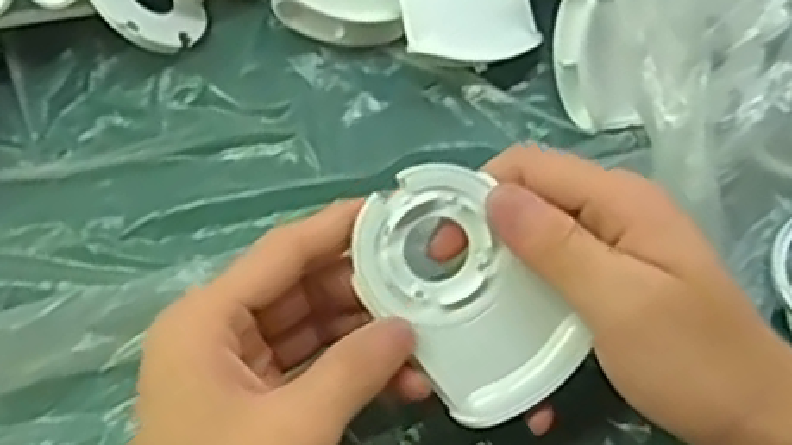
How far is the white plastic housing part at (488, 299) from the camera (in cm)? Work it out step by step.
Edge pixels: (397, 174), (541, 403)
Actual span ≈ 8.9 cm
Apparent span = √((541 − 397)² + (403 − 174)²) = 271 px
Focal length ≈ 1010 px
Depth = focal length × actual span / apparent span = 1010 × 8.9 / 271 = 33.2 cm
